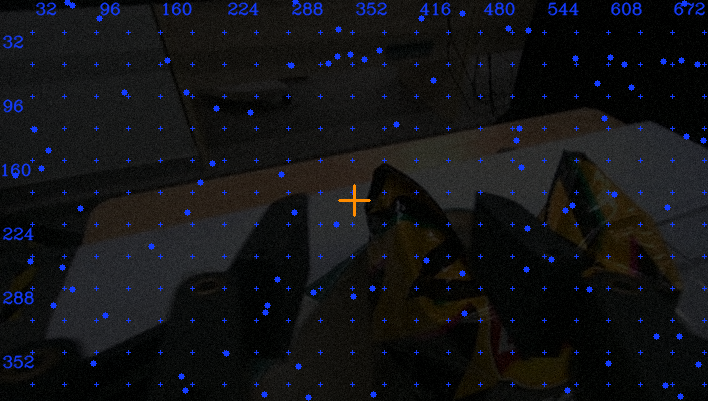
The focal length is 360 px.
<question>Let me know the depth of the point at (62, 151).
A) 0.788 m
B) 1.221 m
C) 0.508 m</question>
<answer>B</answer>
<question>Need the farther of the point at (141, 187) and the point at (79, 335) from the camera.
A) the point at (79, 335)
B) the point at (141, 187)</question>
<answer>B</answer>
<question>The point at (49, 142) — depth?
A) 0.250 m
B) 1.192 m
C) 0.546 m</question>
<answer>B</answer>
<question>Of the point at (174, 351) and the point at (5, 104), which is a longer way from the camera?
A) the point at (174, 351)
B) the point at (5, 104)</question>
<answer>B</answer>
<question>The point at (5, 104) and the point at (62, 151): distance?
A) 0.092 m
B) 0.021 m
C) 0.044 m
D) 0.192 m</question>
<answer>D</answer>
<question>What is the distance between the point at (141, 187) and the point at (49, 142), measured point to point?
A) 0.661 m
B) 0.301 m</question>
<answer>B</answer>
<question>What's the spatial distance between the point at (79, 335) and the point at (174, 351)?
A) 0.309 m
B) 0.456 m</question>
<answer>A</answer>
